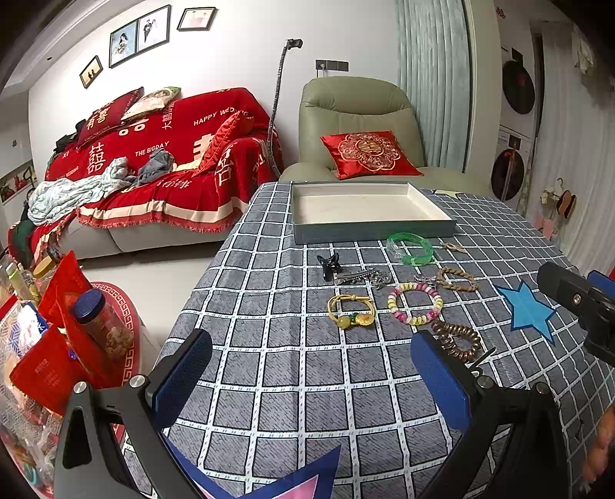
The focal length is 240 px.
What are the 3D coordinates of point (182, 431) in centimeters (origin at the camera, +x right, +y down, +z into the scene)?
(-10.9, 14.3, 14.1)

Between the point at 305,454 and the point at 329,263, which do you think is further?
the point at 329,263

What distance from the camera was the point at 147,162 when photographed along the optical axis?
1.311 meters

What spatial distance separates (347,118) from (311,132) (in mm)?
239

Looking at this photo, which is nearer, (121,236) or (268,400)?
(268,400)

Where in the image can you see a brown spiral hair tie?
[457, 339]

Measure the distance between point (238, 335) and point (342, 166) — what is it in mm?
990

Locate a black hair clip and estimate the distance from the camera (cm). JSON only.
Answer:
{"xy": [329, 266], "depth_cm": 30.5}

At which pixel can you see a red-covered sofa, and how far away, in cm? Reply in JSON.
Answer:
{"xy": [168, 194], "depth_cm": 97.2}

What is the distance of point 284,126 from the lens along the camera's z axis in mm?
1594

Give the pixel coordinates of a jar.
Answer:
(101, 322)

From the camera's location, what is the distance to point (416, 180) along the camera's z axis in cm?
92.0

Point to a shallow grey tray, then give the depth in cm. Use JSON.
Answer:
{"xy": [374, 230], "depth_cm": 36.0}

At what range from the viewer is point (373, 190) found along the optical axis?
532 mm

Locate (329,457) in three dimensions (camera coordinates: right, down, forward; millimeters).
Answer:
(15, 145, 132)

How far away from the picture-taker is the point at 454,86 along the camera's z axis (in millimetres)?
864

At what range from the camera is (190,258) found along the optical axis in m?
1.297

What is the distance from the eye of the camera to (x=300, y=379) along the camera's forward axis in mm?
191

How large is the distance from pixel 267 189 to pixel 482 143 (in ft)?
4.519

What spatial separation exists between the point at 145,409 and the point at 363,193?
556 millimetres

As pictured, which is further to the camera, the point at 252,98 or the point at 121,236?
the point at 252,98

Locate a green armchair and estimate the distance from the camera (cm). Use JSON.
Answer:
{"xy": [357, 127], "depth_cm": 120.2}

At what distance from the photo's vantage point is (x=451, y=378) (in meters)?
0.067
